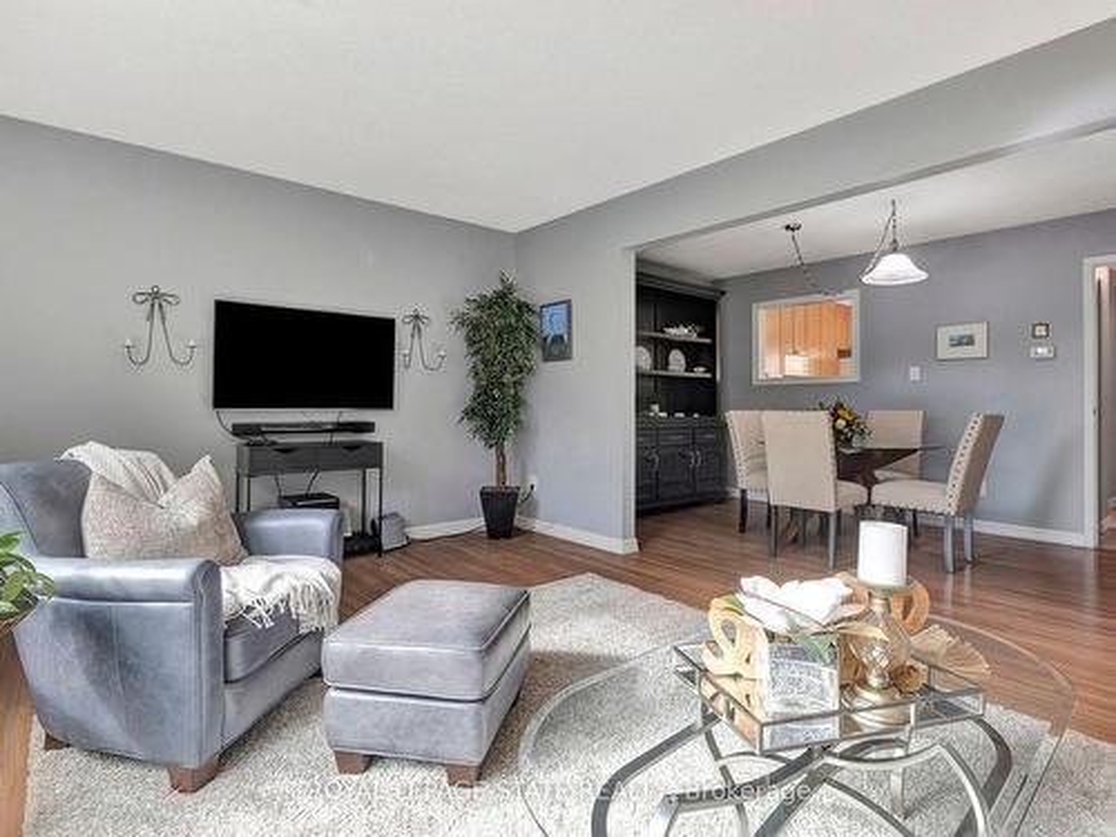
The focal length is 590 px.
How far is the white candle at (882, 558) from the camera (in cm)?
126.2
